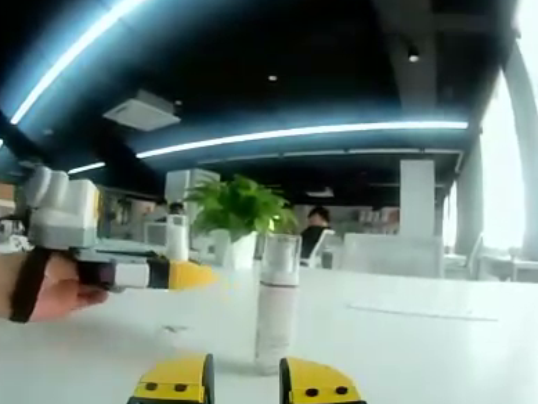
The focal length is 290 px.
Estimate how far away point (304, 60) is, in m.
2.768
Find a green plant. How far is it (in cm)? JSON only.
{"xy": [242, 208], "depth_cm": 93.8}
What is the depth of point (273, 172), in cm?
568.6
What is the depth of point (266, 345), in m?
0.230
